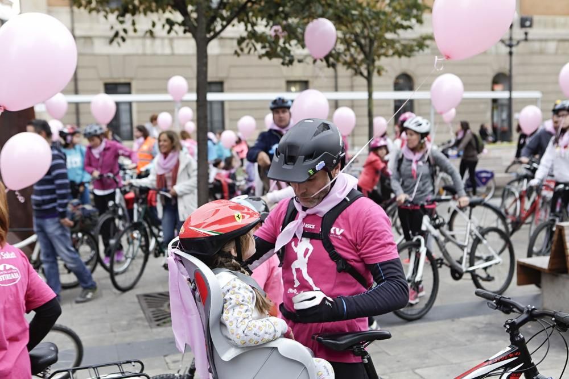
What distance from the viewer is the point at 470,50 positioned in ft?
12.7

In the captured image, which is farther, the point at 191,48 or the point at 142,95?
the point at 191,48

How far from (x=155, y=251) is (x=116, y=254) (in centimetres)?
60

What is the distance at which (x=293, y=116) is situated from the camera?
660 centimetres

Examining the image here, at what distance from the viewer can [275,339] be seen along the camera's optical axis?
207 cm

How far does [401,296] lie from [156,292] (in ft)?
17.5

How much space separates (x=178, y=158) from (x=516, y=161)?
7585 mm

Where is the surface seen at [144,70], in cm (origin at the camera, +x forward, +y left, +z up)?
(2394, 546, 465)

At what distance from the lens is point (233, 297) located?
6.74 ft

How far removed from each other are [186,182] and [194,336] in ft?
16.0

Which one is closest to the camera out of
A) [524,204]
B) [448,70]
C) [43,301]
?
[43,301]

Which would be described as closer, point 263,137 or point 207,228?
point 207,228

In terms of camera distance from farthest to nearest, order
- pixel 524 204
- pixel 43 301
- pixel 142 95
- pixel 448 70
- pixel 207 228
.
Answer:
pixel 448 70, pixel 142 95, pixel 524 204, pixel 43 301, pixel 207 228

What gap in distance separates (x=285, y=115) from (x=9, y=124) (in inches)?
147

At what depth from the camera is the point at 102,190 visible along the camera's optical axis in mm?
8812

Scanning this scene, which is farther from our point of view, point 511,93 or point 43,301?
point 511,93

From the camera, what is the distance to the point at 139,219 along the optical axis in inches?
306

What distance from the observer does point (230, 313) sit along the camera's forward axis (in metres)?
2.03

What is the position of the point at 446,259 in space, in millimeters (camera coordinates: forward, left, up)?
(6105, -1612, -695)

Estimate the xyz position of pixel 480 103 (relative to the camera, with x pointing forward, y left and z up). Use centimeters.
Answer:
(2956, -942, 416)

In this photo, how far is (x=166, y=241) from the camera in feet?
23.8

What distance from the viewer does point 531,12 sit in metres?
31.1

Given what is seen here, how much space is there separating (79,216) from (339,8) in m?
3.90
